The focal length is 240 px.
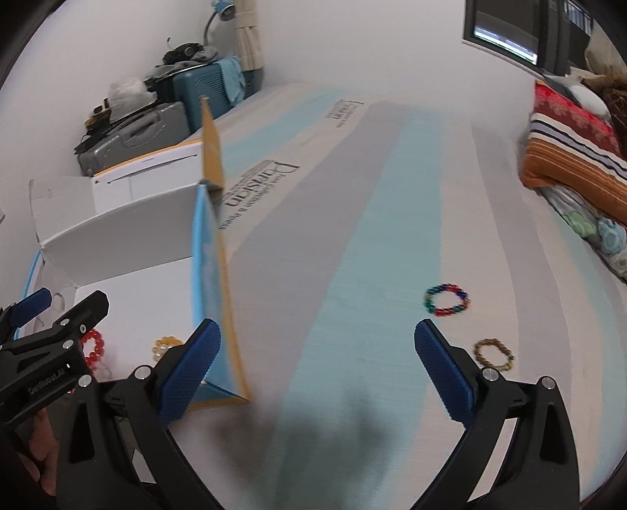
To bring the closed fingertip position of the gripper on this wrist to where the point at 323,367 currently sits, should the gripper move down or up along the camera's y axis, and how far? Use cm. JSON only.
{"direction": "down", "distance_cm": 8.4}

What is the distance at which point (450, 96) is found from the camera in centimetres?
78.5

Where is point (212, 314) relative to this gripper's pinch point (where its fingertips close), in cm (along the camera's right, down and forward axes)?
(-9.2, 1.3, 5.6)

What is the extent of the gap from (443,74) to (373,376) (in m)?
1.15

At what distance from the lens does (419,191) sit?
1.596ft

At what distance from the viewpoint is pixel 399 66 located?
2.570ft

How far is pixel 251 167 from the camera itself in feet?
1.75

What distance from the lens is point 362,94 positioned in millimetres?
932

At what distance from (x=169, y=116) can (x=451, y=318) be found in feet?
3.40

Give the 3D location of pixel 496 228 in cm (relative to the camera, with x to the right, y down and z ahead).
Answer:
(38.5, -6.0, 42.2)

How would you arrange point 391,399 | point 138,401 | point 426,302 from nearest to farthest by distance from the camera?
1. point 138,401
2. point 391,399
3. point 426,302

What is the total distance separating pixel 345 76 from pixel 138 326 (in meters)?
1.20

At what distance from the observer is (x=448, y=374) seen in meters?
0.07

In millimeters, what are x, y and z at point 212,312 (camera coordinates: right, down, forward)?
(-92, 49, 189)

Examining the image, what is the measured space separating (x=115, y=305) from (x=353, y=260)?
379 mm

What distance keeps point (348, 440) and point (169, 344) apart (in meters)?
0.23

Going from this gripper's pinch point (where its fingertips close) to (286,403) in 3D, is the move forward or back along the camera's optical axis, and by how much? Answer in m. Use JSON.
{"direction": "forward", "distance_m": 0.086}

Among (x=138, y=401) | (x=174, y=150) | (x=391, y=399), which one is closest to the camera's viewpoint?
(x=138, y=401)

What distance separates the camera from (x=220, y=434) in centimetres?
18.5

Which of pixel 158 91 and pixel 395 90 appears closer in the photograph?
pixel 158 91

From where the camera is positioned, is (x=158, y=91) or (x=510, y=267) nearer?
(x=510, y=267)

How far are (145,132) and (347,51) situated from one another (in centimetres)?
91.3

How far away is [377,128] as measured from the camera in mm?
726

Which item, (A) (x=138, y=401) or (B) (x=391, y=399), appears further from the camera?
(B) (x=391, y=399)

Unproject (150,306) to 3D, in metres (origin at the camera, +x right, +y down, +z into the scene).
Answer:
(-0.239, 0.072, 0.274)

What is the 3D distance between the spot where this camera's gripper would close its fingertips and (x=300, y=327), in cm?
15.4

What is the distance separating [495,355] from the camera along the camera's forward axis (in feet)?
0.78
